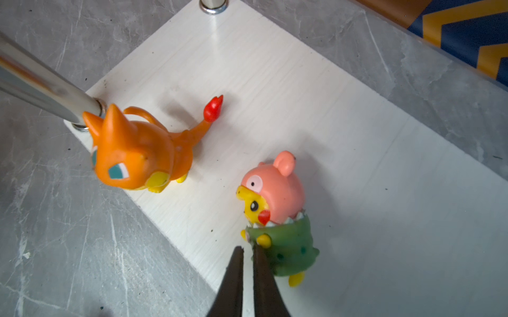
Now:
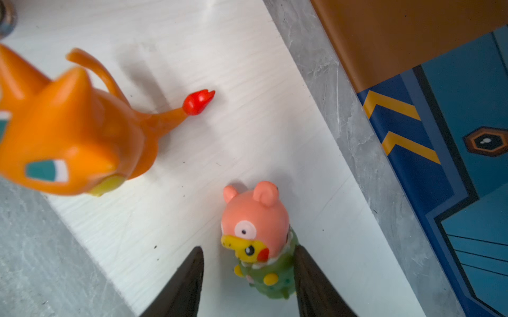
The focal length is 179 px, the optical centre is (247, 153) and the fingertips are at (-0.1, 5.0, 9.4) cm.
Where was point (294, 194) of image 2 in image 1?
[333, 159]
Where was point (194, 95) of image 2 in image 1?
[208, 105]
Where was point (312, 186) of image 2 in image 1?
[354, 145]
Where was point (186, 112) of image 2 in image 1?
[208, 121]
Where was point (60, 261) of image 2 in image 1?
[166, 261]
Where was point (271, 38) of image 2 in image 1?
[265, 30]
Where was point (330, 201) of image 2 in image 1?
[385, 156]
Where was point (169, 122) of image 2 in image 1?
[196, 132]
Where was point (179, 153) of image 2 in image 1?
[213, 154]
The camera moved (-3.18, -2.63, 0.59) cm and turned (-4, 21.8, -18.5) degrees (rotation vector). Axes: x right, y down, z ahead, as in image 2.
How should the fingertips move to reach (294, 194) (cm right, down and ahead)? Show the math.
In image 1: (333, 159)
Lens distortion: small
Corrected for the turn = (333, 159) rotated by (4, -21.8, 18.5) degrees = (256, 161)
Shift in x = 256 - 294 = -38 px
Pixels from centre = 256 - 247 = 9 px
Depth = (focal length · move right - pixels from centre · move ahead) / shift = (179 · (-3.18) - 9 · 0.59) / (-38) = (-569.22 - 5.31) / (-38) = -574.53 / (-38) = 15.1 cm
Right of the camera ≈ 4.0 cm
Down from the camera ≈ 3.2 cm
From the fingertips = (right, down, depth) - fingertips = (4.0, 3.2, 15.1) - (-0.1, 5.0, 9.4) = (4.1, -1.8, 5.7) cm
Is that point where the fingertips would close? no
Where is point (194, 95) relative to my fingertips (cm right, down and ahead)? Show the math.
In image 1: (208, 105)
Lens distortion: small
Corrected for the turn = (208, 105) rotated by (4, -21.8, 18.5) degrees = (150, 58)
Shift in x = 150 - 194 = -44 px
Pixels from centre = 150 - 247 = -97 px
Depth = (focal length · move right - pixels from centre · move ahead) / shift = (179 · (-3.18) - (-97) · 0.59) / (-44) = (-569.22 - (-57.23)) / (-44) = -511.99 / (-44) = 11.6 cm
Right of the camera ≈ -3.5 cm
Down from the camera ≈ -3.5 cm
From the fingertips = (right, down, depth) - fingertips = (-3.5, -3.5, 11.6) - (-0.1, 5.0, 9.4) = (-3.4, -8.5, 2.2) cm
Is that point where the fingertips would close? no
